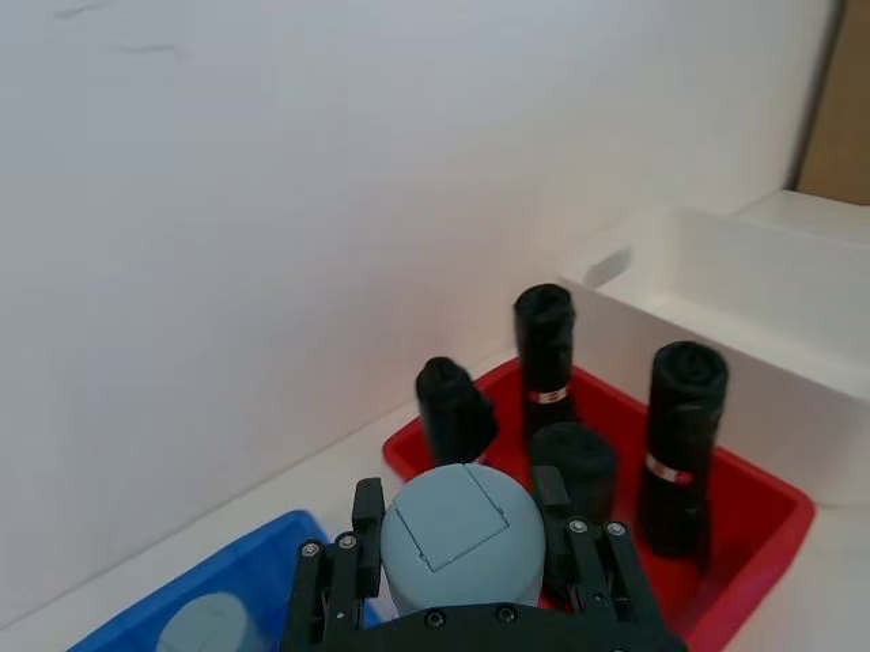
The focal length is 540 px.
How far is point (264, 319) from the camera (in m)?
0.425
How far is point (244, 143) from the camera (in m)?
0.364
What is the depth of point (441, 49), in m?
0.422
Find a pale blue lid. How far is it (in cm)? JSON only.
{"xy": [457, 535], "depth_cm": 16.3}
